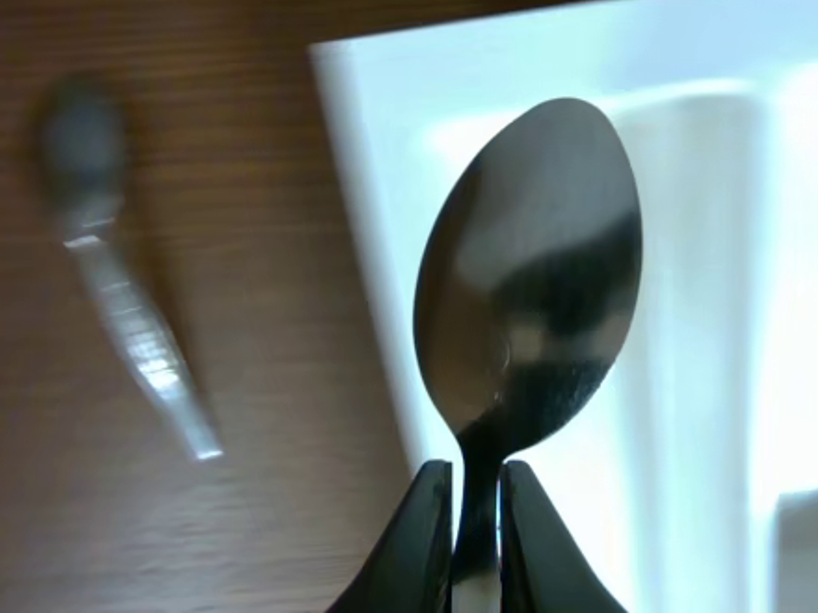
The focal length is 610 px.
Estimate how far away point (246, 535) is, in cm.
23.0
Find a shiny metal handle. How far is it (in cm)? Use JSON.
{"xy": [132, 318], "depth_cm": 19.7}
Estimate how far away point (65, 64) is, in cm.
17.0
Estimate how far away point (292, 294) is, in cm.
19.6
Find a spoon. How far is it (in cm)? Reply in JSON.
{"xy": [82, 136], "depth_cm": 17.5}
